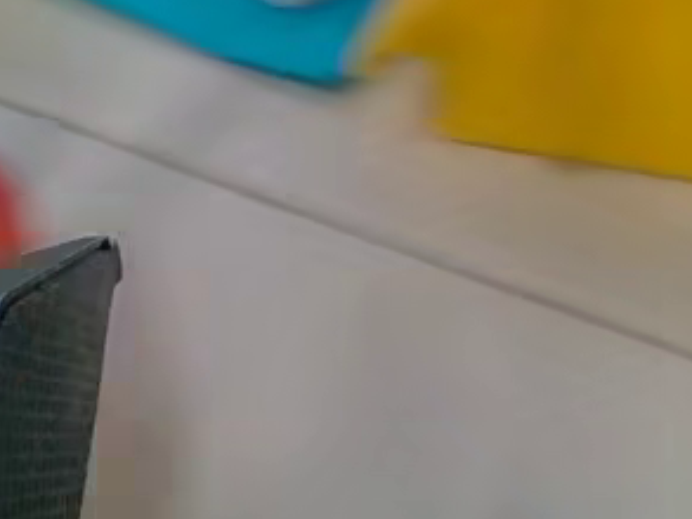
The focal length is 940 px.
- What's the camera's distance to the spot at pixel (485, 260)?
[A] 6.7 inches
[B] 10.0 inches
- [B]
- How far is the spot at pixel (187, 57) located from the spot at pixel (185, 29)?
- 0.6 inches
- The spot at pixel (159, 220) — depth?
[A] 45.4 inches
[B] 27.7 inches
[C] 16.9 inches
[D] 10.3 inches
- [D]
- what depth is the spot at pixel (584, 376) at
[A] 20.6 inches
[B] 13.4 inches
[C] 8.7 inches
- [C]
